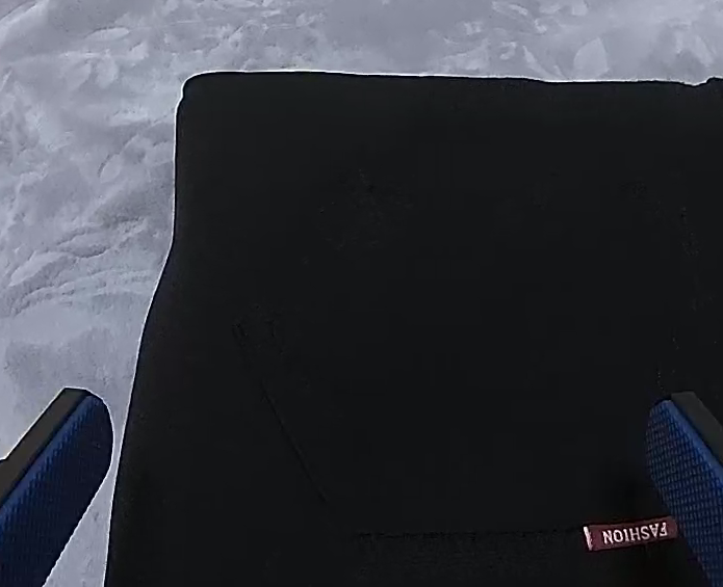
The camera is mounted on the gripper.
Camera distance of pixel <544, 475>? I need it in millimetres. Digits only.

132

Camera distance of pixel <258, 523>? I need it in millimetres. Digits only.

129

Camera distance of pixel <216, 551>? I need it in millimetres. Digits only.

126

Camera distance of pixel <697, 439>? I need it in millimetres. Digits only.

97

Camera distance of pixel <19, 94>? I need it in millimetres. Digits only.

262

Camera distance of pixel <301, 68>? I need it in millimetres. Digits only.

264

